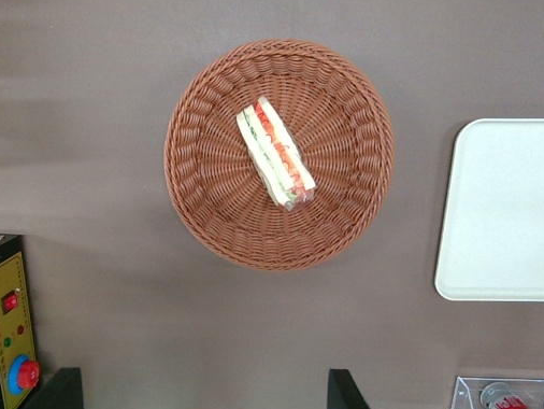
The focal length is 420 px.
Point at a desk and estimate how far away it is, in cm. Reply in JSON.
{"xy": [106, 42], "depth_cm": 55.0}
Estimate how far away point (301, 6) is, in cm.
52.8
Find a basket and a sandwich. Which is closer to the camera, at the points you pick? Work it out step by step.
Basket: at (205, 205), depth ≈ 59.1 cm
Sandwich: at (276, 154), depth ≈ 48.6 cm
Depths: 48.6 < 59.1
Closer to the camera: sandwich
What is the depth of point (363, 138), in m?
0.547
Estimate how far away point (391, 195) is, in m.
0.595
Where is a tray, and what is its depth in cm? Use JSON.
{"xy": [516, 209], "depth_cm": 59.2}
